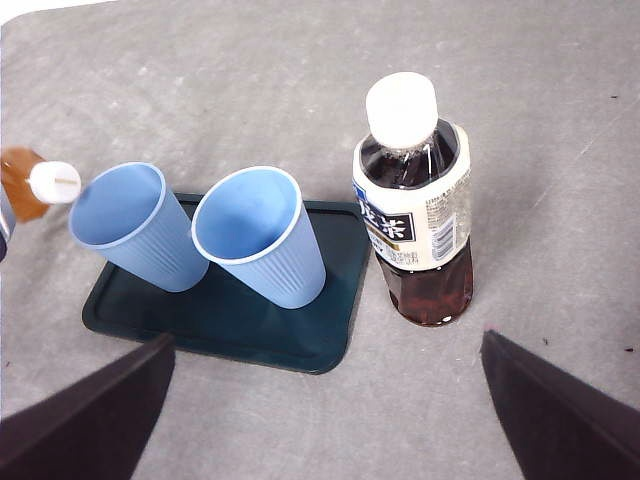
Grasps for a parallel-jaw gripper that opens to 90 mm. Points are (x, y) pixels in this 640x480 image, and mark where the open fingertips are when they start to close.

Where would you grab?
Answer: [[330, 178], [494, 131]]

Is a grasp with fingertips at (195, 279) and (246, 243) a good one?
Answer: Yes

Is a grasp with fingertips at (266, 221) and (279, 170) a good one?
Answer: Yes

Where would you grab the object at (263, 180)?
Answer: [[213, 279], [322, 224]]

